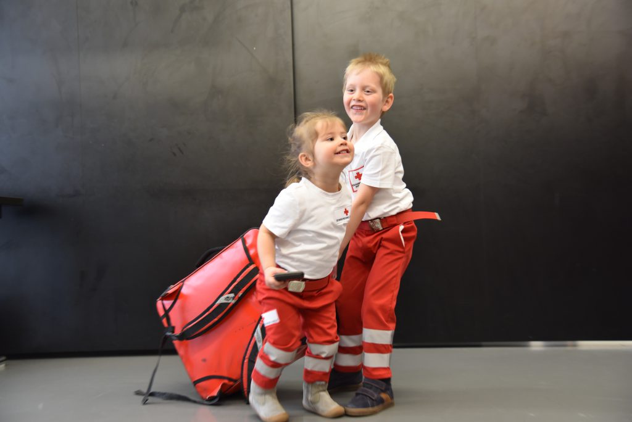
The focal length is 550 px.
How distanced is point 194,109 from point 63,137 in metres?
0.68

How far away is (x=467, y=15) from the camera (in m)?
2.68

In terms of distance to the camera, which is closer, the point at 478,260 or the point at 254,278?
the point at 254,278

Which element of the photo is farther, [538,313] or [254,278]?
[538,313]

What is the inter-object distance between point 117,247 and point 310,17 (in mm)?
1495

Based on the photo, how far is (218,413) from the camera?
6.04 feet

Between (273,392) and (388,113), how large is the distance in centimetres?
149

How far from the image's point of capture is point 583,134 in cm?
268

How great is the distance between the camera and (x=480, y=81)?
8.83ft

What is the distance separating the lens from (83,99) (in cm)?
277

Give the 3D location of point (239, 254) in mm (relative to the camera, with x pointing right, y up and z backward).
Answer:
(-281, -161, -2025)

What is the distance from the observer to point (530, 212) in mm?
2695

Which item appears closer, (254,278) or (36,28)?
(254,278)

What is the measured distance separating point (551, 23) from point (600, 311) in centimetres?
142

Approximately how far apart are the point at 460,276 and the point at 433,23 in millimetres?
1247

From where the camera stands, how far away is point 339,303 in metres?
2.08

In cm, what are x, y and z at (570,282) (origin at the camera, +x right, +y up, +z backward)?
(124, -35, -268)

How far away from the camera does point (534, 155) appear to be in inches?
106

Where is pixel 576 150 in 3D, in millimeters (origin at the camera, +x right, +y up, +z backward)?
(1272, 297, -2682)

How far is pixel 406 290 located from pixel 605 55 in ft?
4.93

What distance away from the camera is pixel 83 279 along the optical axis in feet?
9.04
